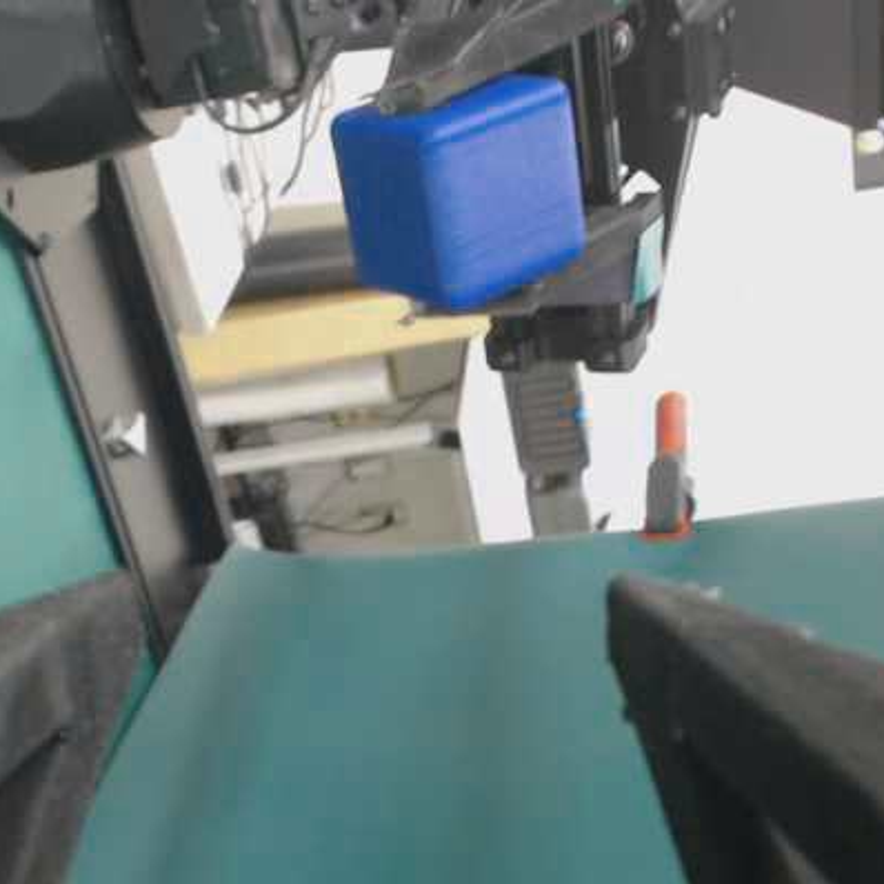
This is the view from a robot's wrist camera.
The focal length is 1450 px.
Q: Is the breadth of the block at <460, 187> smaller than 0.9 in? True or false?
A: False
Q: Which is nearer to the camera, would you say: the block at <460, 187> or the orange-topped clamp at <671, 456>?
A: The block.
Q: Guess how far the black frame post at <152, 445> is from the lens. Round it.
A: Roughly 87 cm from the viewpoint.
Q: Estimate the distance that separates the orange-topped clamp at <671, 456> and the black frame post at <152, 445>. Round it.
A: About 32 cm apart.
